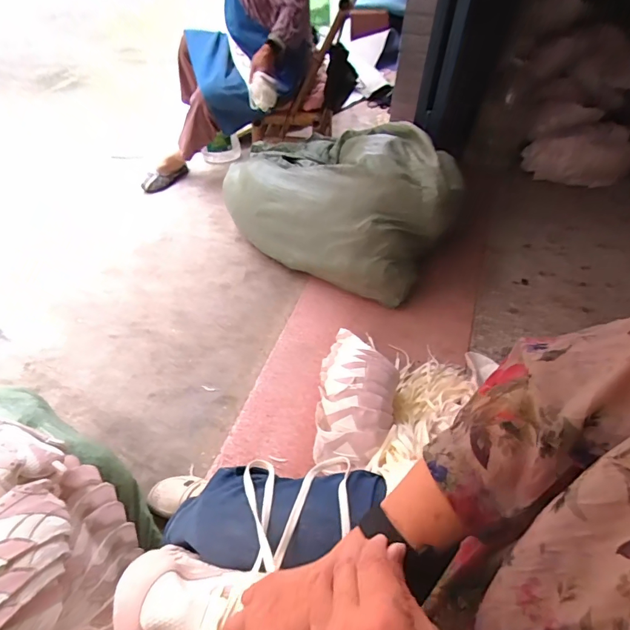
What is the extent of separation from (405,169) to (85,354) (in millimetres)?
1047

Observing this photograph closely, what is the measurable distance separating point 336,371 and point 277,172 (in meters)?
0.629

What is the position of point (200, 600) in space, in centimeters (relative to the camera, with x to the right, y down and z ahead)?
(-10.0, 24.9, 36.3)

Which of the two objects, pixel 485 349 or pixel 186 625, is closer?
pixel 186 625

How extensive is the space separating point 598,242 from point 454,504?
156.3 cm

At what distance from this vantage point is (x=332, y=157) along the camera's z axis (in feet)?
4.681

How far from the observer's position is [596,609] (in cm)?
21.1

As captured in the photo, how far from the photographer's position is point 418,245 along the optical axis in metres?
1.190

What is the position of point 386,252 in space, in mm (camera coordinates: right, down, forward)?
(195, -172, 1142)

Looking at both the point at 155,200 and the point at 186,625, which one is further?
the point at 155,200

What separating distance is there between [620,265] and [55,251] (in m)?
2.007

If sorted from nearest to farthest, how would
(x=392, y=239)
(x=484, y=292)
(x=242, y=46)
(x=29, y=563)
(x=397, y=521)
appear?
1. (x=397, y=521)
2. (x=29, y=563)
3. (x=392, y=239)
4. (x=484, y=292)
5. (x=242, y=46)

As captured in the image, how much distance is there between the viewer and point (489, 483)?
0.282 metres

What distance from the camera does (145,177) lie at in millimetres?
1757

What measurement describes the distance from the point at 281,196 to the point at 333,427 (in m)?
0.677

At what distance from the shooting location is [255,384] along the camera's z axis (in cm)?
106.8

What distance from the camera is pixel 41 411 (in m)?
0.798

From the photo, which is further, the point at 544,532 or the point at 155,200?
the point at 155,200

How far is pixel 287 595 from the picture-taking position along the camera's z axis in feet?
0.980

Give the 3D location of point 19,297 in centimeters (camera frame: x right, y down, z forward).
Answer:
(-98.9, -5.8, 139.3)

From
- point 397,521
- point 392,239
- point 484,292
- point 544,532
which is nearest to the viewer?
point 544,532

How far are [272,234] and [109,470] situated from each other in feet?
2.489

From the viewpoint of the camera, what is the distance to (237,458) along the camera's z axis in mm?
939
